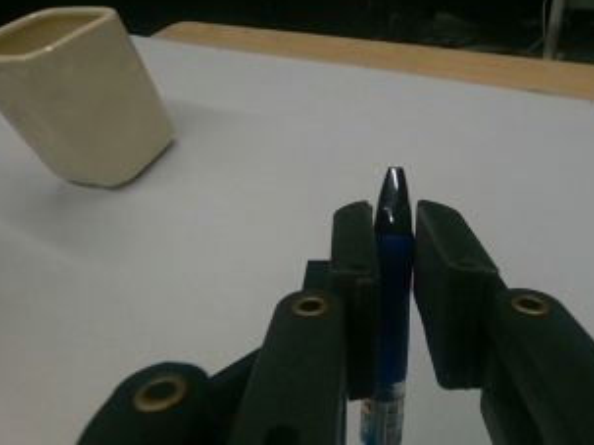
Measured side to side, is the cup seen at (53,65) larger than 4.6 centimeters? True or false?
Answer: true
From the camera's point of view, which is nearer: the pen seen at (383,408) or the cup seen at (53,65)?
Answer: the pen
